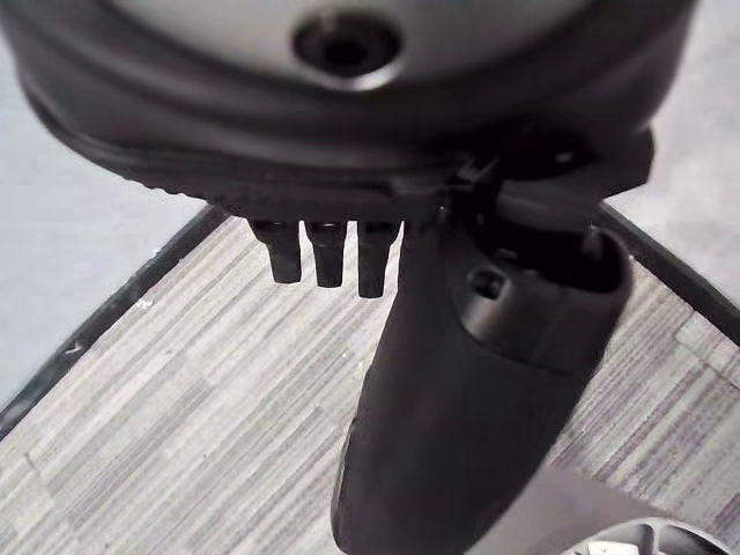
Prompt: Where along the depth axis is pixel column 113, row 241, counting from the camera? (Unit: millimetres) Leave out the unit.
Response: 642

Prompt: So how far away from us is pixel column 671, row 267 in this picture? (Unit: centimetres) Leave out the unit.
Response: 56.6

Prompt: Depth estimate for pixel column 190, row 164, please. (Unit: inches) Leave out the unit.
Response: 2.4

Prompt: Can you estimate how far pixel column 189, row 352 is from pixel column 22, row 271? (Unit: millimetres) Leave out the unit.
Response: 296

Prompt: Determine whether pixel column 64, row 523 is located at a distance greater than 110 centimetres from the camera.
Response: no

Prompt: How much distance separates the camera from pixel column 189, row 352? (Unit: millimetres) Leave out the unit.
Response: 699

